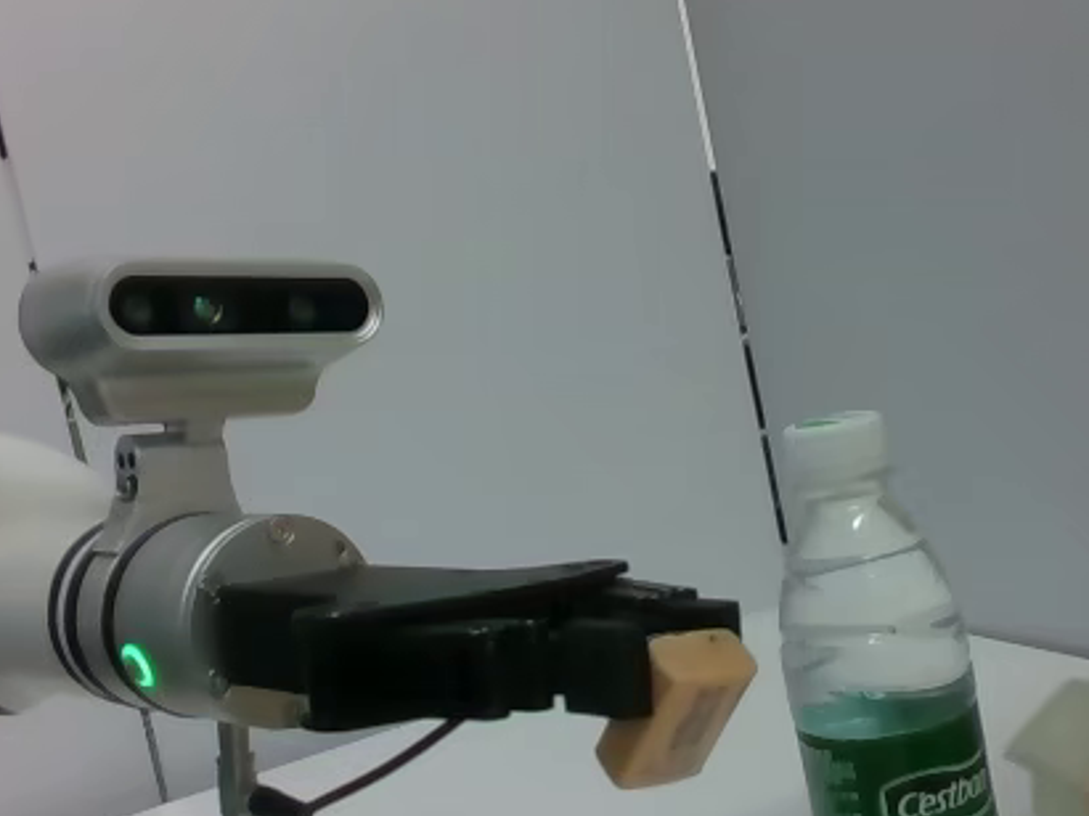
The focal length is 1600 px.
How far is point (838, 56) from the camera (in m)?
0.870
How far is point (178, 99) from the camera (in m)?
0.883
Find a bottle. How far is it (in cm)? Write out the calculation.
Position in the image: (894, 732)
Endpoints: (790, 713), (973, 682)
Size in the image = sqrt((973 - 790)^2 + (713 - 682)^2) = 186 px
True size ≈ 5.9 cm
Depth = focal length * true size / size in the image = 1600 * 5.9 / 186 = 50.8 cm
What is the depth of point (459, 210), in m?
0.948
